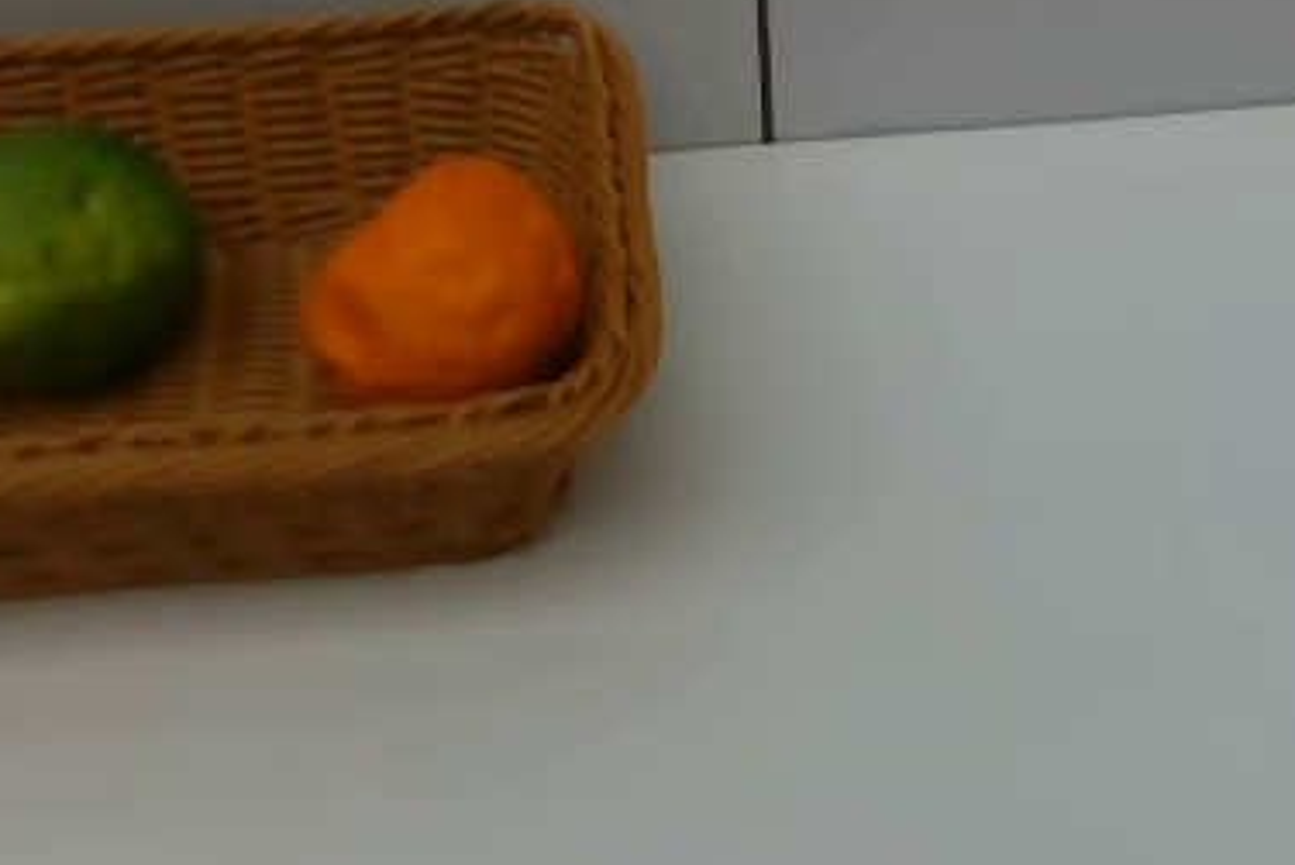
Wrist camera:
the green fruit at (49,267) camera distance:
55 centimetres
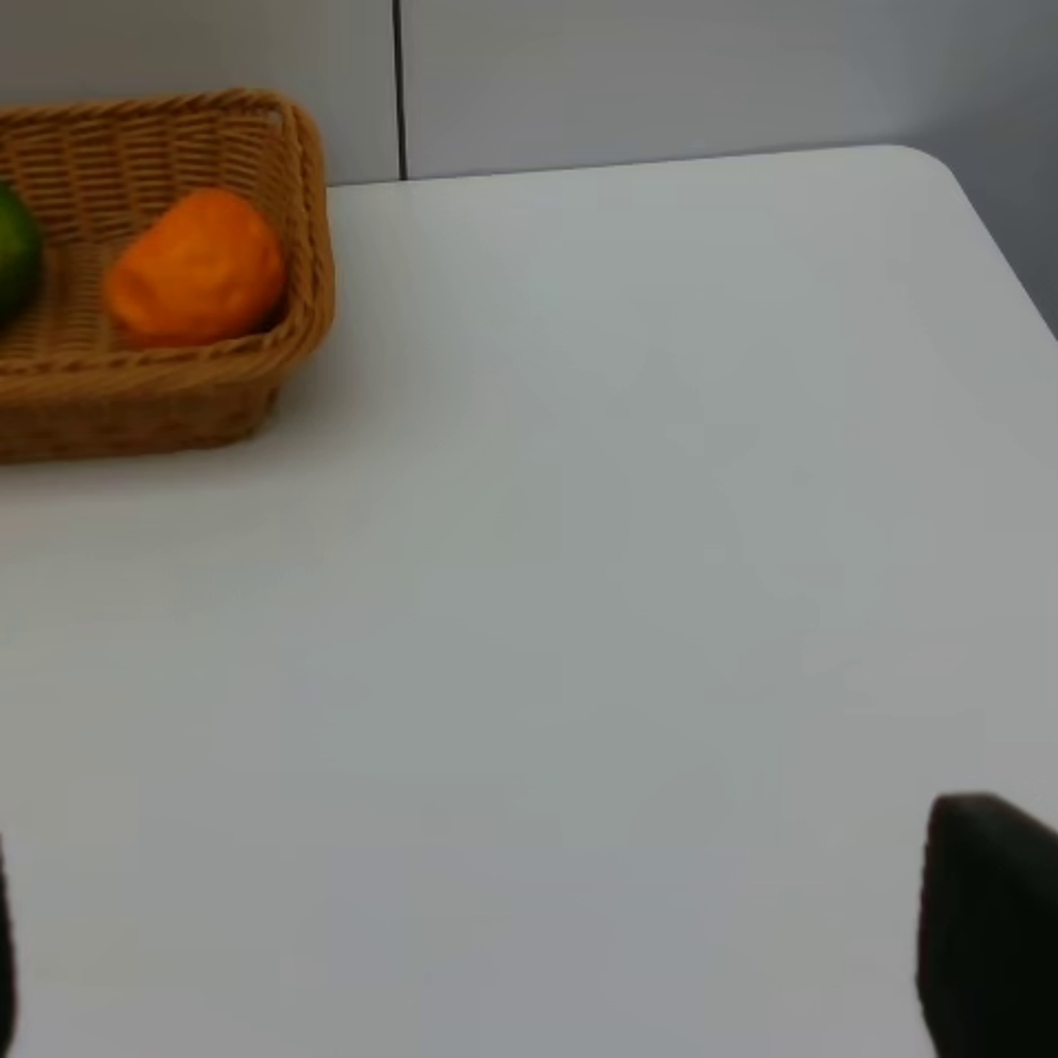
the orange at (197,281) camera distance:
51 centimetres
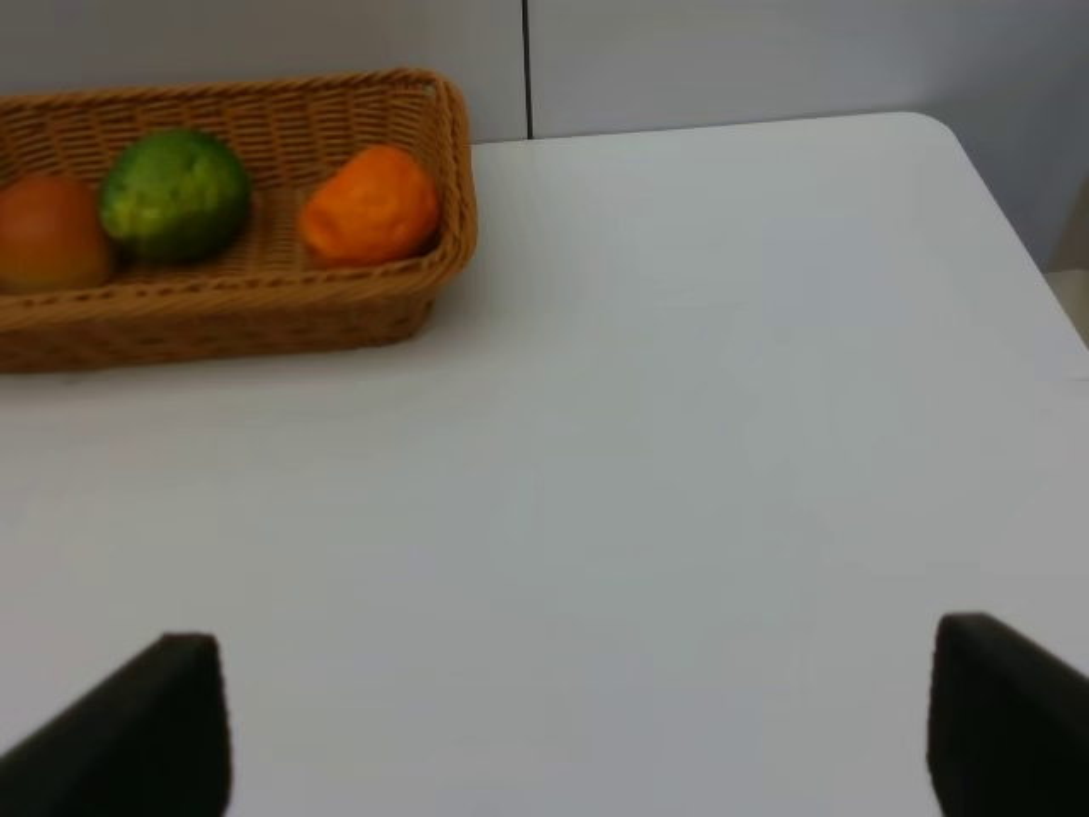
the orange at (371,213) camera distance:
51 centimetres
